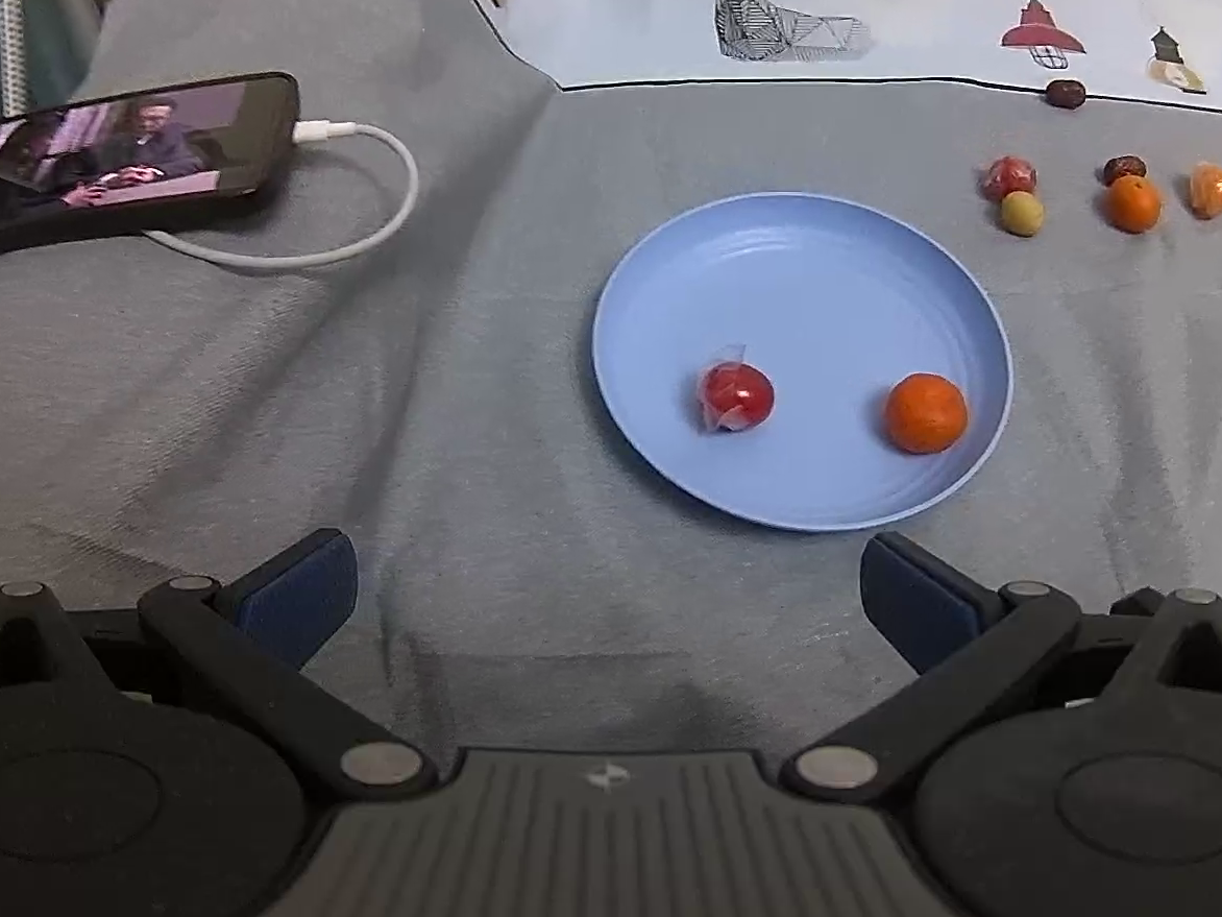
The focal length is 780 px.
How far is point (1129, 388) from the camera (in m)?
0.336
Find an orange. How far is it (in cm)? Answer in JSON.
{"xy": [925, 413], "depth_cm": 31.7}
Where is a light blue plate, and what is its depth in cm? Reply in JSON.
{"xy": [803, 260], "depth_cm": 40.1}
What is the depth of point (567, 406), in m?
0.352
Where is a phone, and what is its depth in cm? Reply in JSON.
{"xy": [115, 161], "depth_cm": 23.4}
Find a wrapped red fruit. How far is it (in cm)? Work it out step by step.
Position in the image: (737, 395)
Endpoints: (698, 396), (774, 396)
Apparent span = 774 - 698 = 76 px
Real span ≈ 3.4 cm
Depth = focal length · real span / apparent span = 780 · 3.4 / 76 = 34.9 cm
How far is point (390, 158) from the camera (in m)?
0.299
